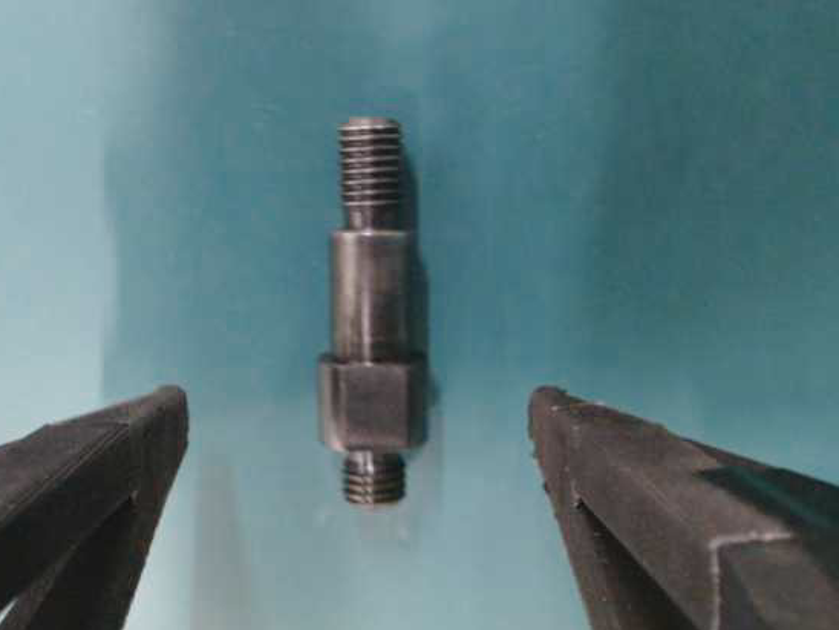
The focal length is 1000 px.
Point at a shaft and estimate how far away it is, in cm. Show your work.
Location: (369, 307)
Endpoints: (373, 118), (373, 503)
Size in pixels = 503 - 118 = 385 px
Physical size ≈ 5.7 cm
Depth = focal length * physical size / size in pixels = 1000 * 5.7 / 385 = 14.8 cm
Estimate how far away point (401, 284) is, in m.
0.145
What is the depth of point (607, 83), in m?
0.146
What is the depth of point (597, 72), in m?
0.146
